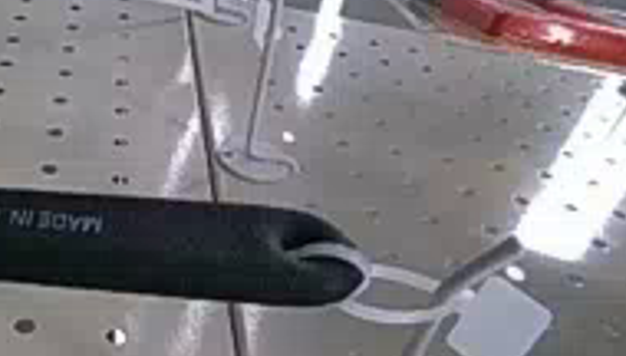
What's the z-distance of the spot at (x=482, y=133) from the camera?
~431 millimeters
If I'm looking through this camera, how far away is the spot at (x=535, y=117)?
~476 millimeters
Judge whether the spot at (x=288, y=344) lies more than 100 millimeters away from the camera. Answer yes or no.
yes
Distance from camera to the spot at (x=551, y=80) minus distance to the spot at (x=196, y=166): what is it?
~230 millimeters
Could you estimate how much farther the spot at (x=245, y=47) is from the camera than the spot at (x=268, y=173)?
~110 millimeters
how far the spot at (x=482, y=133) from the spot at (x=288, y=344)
~232 millimeters
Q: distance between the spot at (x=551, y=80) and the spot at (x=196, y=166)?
~319 millimeters
